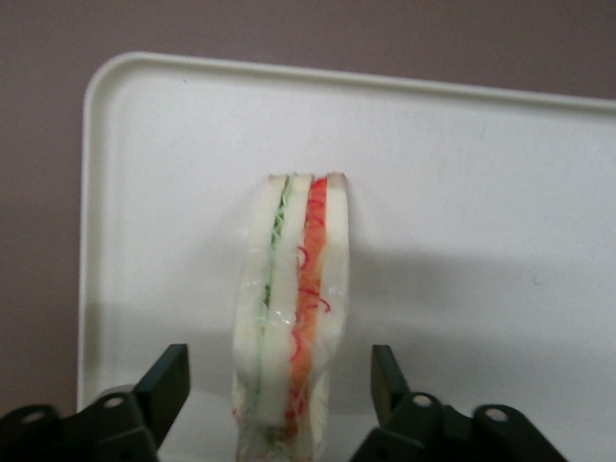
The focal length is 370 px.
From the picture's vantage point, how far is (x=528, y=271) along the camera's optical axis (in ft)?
0.754

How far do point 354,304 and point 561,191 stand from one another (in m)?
0.142

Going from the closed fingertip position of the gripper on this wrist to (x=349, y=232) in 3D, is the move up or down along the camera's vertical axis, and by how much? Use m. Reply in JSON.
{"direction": "up", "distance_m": 0.055}

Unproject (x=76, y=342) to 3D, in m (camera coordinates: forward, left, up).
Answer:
(0.246, 0.155, -0.070)

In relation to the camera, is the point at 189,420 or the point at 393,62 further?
the point at 189,420

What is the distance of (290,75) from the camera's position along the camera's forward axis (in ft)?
0.712

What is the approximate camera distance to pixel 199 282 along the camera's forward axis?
0.235m

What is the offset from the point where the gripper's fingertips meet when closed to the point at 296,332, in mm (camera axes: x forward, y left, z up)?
(-7, -6, 12)

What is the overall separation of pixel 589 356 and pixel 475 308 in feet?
0.261

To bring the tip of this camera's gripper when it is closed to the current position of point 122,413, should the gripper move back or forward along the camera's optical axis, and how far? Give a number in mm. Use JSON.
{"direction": "back", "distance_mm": 60}

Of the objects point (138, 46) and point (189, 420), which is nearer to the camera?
point (138, 46)

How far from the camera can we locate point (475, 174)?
22.3cm

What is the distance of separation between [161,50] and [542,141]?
233 millimetres

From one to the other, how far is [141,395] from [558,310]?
239 millimetres

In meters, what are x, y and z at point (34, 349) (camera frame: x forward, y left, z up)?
(0.248, 0.184, -0.076)

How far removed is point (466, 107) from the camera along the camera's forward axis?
21.9cm

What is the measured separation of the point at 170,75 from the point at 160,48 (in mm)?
18

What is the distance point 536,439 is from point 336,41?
0.210m

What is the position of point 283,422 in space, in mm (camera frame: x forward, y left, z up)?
(155, 11, -78)

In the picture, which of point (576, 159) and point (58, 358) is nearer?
point (576, 159)

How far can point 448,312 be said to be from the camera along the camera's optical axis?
0.768ft

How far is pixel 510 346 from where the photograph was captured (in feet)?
0.775

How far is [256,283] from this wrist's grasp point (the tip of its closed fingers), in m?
0.034

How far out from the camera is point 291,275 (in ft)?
0.546

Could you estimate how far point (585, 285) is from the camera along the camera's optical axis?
0.755 feet
